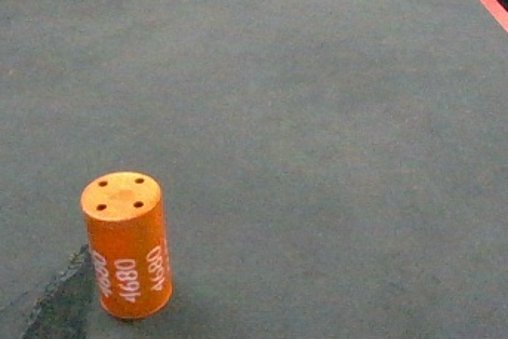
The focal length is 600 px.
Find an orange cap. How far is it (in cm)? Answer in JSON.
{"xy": [126, 244], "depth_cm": 33.0}
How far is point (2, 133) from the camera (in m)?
0.554
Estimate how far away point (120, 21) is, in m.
0.838
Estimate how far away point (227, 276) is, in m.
0.396
